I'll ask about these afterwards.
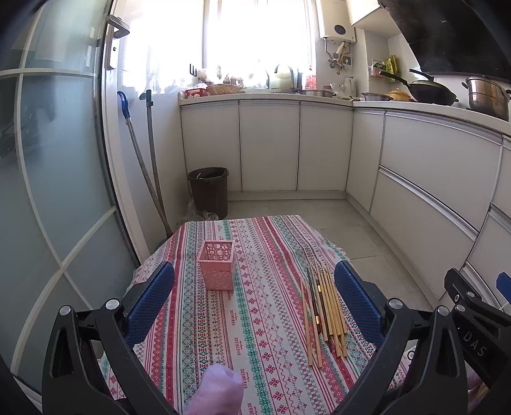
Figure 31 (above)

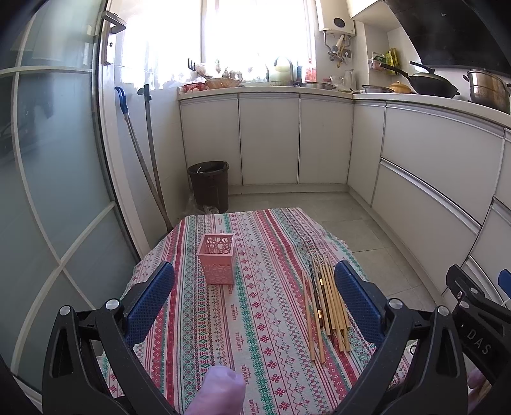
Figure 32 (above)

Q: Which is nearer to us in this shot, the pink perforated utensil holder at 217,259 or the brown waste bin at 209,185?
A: pink perforated utensil holder
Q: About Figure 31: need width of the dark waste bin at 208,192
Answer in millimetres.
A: 223
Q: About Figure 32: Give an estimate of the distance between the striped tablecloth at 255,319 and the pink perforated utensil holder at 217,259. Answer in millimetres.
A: 147
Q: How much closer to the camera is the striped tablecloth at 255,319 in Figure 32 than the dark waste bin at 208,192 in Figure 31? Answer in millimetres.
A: 766
